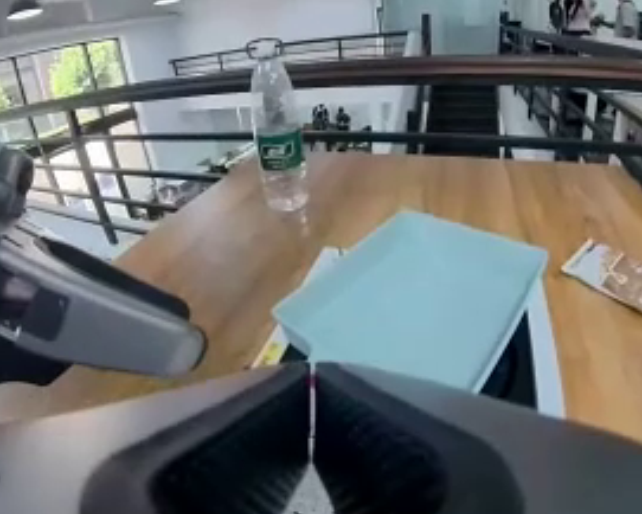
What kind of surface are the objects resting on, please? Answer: They are on a wooden tabletop.
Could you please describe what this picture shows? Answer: A robot gripper faces a wooden table holding a light blue tray, a clear plastic bottle with a green label and a small packet, with railings and a staircase in the background.
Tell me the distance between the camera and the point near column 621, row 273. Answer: 409 millimeters
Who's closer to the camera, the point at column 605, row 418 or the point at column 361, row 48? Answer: The point at column 605, row 418
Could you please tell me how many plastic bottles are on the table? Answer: Just one.
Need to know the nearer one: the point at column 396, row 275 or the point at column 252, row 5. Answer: The point at column 396, row 275
